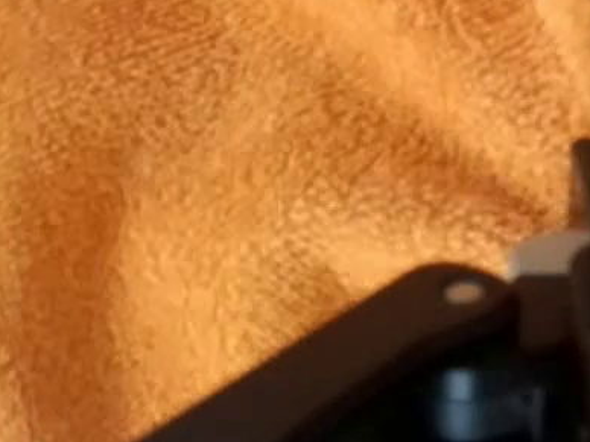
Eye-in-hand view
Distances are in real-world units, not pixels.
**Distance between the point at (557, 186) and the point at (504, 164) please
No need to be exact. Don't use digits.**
One centimetre

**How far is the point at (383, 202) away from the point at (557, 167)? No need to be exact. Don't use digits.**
Three centimetres

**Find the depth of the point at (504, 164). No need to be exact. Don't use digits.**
Seventeen centimetres

